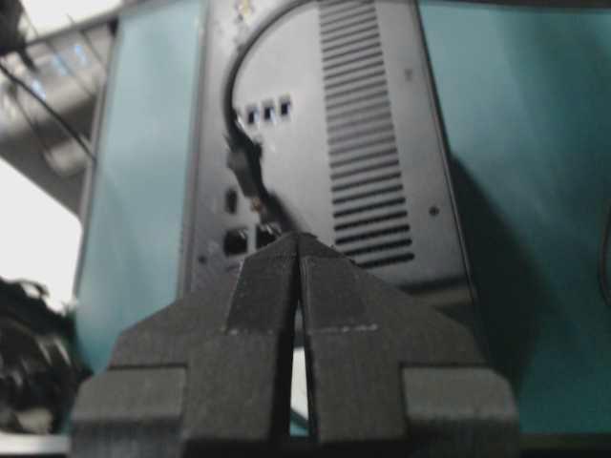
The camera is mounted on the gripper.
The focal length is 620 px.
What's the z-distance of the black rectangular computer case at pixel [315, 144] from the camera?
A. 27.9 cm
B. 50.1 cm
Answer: A
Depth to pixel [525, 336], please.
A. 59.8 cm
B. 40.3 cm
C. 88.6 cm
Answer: B
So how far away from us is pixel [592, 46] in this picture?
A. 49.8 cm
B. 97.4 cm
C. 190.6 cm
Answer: A
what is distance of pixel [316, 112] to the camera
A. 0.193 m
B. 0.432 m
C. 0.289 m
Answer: C
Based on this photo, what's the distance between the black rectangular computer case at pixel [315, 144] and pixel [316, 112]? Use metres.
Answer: 0.020 m
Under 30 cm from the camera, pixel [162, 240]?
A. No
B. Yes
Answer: A
